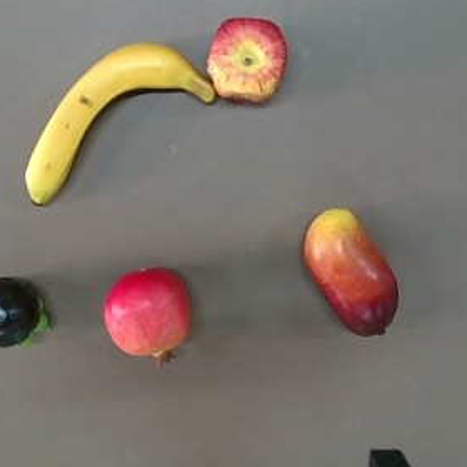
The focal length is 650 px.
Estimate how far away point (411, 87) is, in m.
0.573
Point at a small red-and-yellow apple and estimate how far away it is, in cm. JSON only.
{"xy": [246, 60], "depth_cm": 51.1}
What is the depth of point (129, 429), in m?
0.645
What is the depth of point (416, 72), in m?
0.570
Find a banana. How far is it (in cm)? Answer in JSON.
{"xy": [139, 65], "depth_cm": 53.7}
